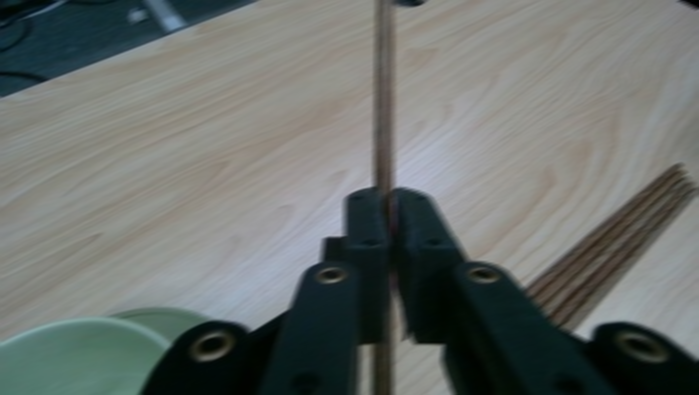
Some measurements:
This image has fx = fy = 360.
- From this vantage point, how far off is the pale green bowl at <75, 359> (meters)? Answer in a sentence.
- Judging by eye, the pale green bowl at <75, 359> is 0.159 meters from the camera.
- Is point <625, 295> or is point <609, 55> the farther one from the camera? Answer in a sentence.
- Of the two, point <625, 295> and point <609, 55>, the farther is point <609, 55>.
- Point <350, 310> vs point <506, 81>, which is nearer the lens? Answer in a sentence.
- Of point <350, 310> and point <506, 81>, the camera is closer to point <350, 310>.
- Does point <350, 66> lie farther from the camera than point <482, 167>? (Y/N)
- Y
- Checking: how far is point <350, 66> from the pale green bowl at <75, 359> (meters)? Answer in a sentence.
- The direct distance between point <350, 66> and the pale green bowl at <75, 359> works out to 0.293 meters.
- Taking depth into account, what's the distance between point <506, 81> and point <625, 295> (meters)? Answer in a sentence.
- A straight line from point <506, 81> to point <625, 295> would be 0.204 meters long.
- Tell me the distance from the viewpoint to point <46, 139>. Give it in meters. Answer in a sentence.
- The camera is separated from point <46, 139> by 0.283 meters.
